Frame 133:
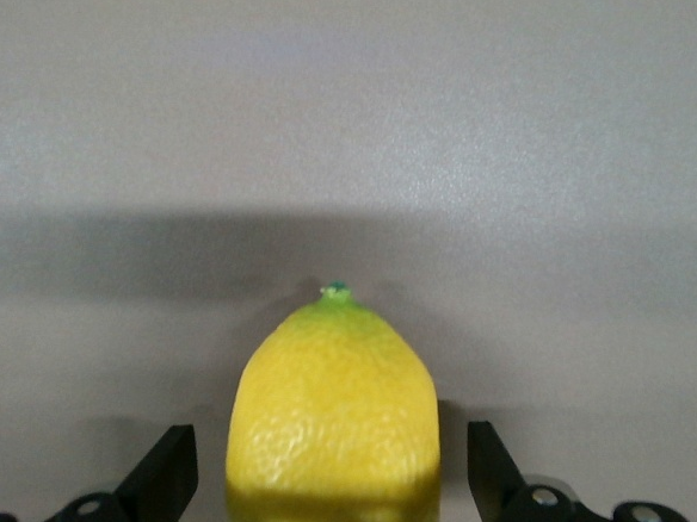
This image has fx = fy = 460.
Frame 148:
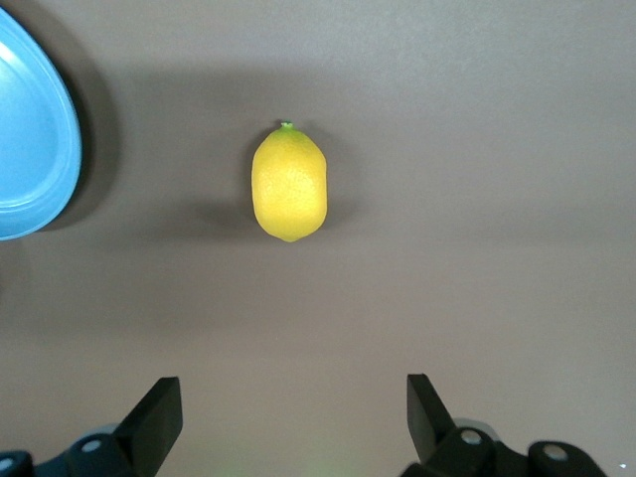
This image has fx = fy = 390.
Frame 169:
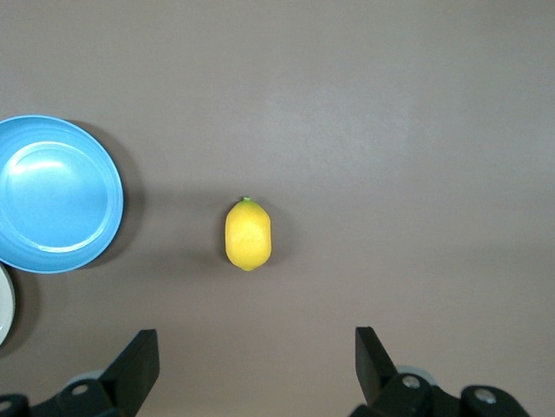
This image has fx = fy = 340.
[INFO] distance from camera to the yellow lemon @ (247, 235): 0.40 meters
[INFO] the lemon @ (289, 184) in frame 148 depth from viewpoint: 0.28 meters
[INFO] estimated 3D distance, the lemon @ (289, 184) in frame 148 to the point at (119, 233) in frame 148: 0.18 meters
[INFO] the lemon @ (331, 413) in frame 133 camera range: 0.11 meters
